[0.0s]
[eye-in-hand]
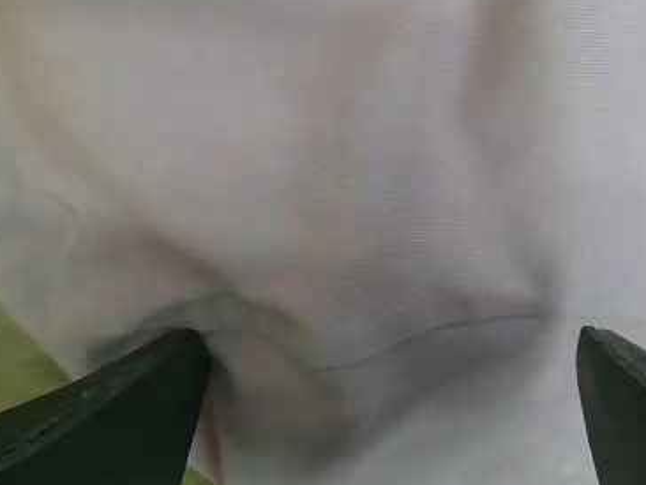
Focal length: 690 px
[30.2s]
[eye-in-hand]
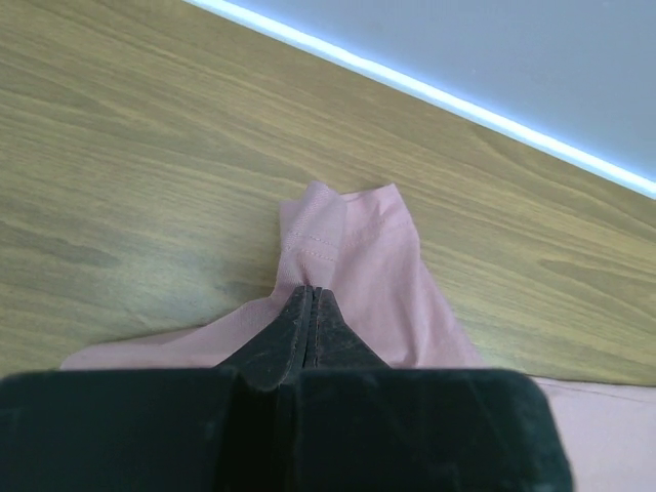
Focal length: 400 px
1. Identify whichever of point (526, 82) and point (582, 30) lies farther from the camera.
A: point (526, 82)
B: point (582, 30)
A
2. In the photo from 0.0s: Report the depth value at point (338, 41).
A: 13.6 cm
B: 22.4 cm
A
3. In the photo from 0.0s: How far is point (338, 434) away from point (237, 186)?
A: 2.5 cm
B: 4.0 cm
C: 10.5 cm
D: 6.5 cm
D
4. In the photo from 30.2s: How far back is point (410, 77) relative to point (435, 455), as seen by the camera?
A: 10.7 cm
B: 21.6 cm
B
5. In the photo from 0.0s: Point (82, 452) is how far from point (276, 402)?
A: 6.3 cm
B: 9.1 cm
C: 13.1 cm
A
